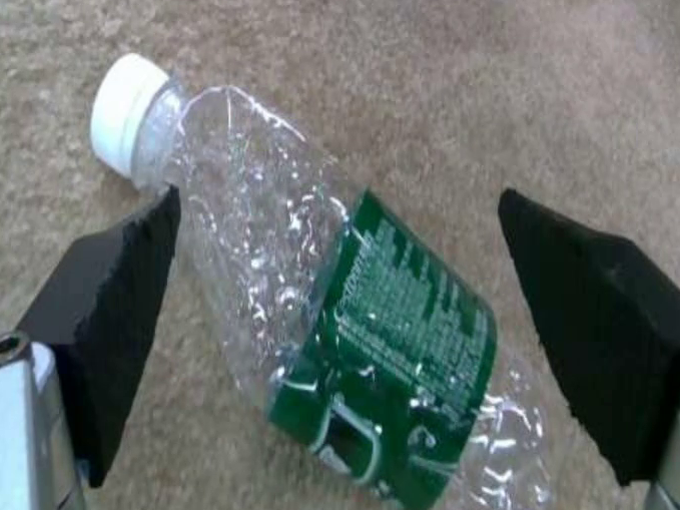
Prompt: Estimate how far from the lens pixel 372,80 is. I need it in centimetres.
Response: 24.9 cm

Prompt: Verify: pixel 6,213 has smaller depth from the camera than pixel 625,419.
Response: no

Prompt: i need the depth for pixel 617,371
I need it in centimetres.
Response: 9.7 cm

